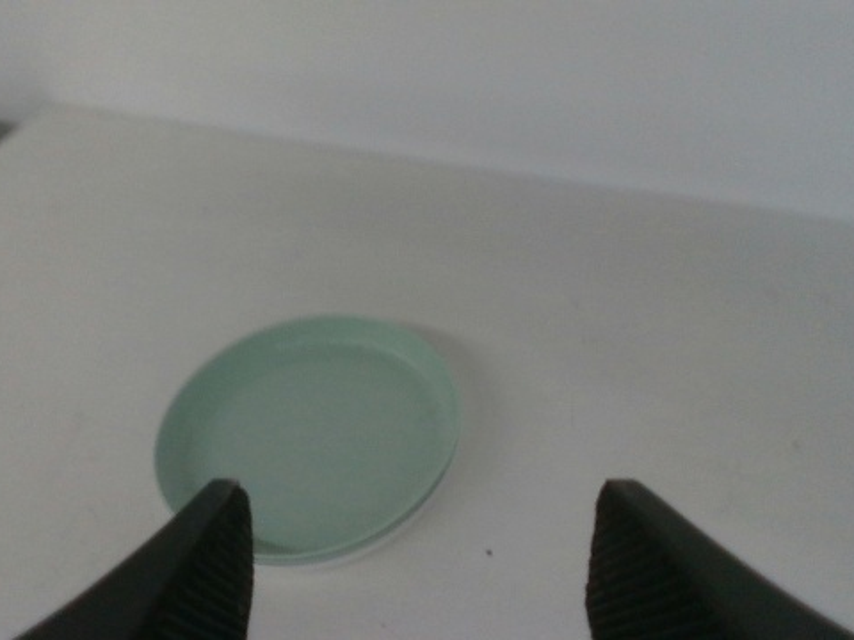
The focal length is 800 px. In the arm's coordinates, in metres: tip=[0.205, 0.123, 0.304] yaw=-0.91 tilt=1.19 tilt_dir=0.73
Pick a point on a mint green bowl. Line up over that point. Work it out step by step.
Mint green bowl: pixel (314, 415)
Where the gripper would land: below the image
Offset right in the image ≈ -0.097 m
Offset up in the image ≈ 0.270 m
Image right, in the arm's axes = (cos(yaw), sin(yaw)) = (cos(-0.91), sin(-0.91)) = (0.614, -0.790)
Image up, in the arm's axes = (-sin(yaw), cos(yaw)) = (0.790, 0.614)
Move = offset right × image right + offset up × image up = -0.097 × (0.614, -0.790) + 0.270 × (0.790, 0.614) = (0.154, 0.242) m
Goal = tip + move = (0.205, 0.123) + (0.154, 0.242) = (0.359, 0.365) m
Length of the move = √(0.154² + 0.242²) = 0.287 m
Lined up before the move (within 0.02 m)? 0.287 ≥ 0.02, so no
